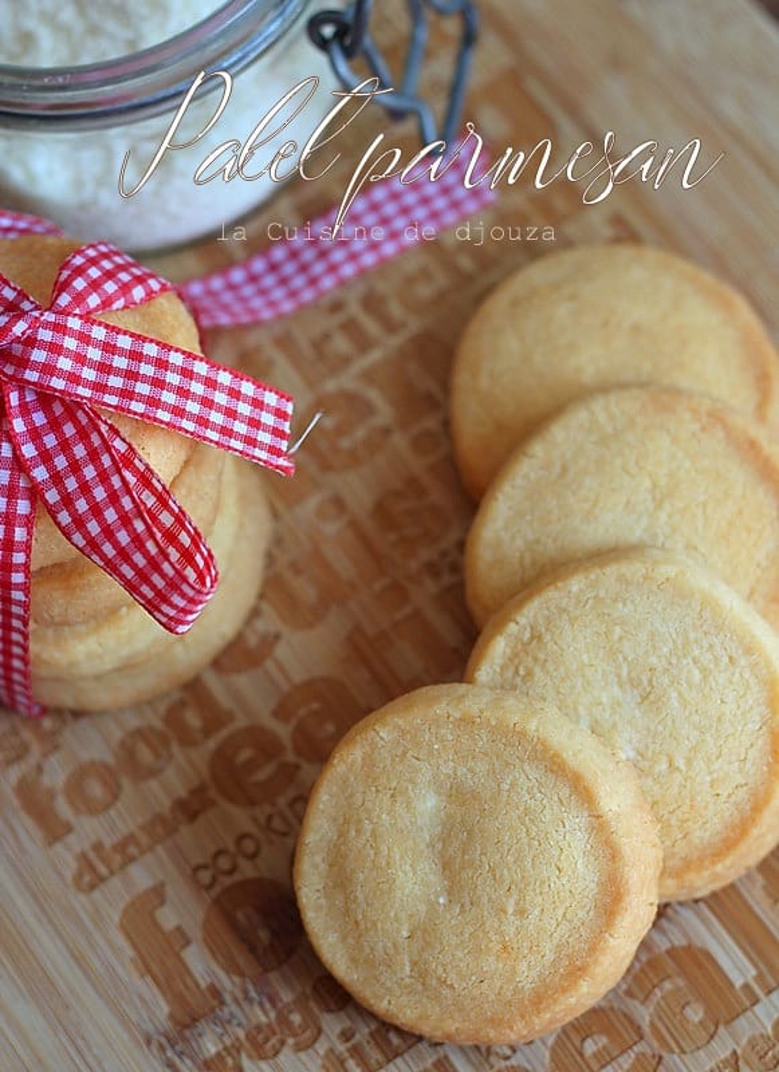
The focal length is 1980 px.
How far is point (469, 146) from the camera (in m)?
0.383
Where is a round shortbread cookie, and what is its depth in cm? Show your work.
Position in the image: (476, 864)
Edge pixels: (315, 789), (637, 945)
Size in the image = √((637 - 315)² + (945 - 789)²) = 358 px
True size ≈ 5.4 cm
Depth = focal length · true size / size in the image = 1980 · 5.4 / 358 = 29.9 cm
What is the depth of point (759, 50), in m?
0.388
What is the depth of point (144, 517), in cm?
29.1
